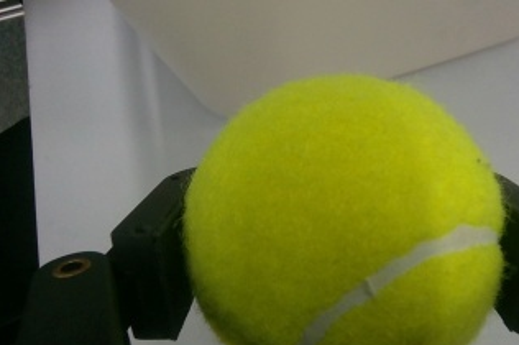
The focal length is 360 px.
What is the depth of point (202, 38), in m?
0.148
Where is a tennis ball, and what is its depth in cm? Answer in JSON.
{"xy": [345, 209], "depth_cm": 5.9}
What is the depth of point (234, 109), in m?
0.221
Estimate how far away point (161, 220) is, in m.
0.075
